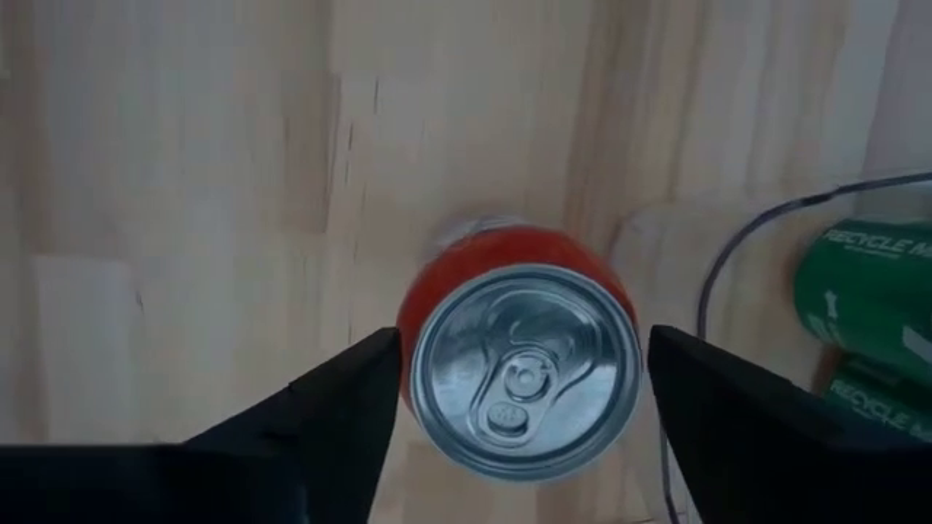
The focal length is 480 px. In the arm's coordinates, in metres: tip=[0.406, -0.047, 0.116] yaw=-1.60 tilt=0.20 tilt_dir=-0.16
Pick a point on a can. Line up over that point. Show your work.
Can: pixel (522, 361)
Going straight down, the gripper lands at: (517, 346)
Gap right in the picture ~ 0.001 m
Gap up in the picture ~ -0.003 m
Picture right, in the arm's axes = (cos(yaw), sin(yaw)) = (cos(-1.60), sin(-1.60)) = (-0.029, -1.000)
Picture up, in the arm's axes = (-sin(yaw), cos(yaw)) = (1.000, -0.029)
Move = gap right * picture right + gap up * picture up = 0.001 * (-0.029, -1.000) + (-0.003) * (1.000, -0.029) = (-0.003, -0.001) m
Target = tip + move = (0.406, -0.047) + (-0.003, -0.001) = (0.403, -0.048) m
Distance to move = sqrt((-0.003)**2 + (-0.001)**2) = 0.003 m
Lined up to begin with (within 0.02 m)? 0.003 < 0.02, so yes
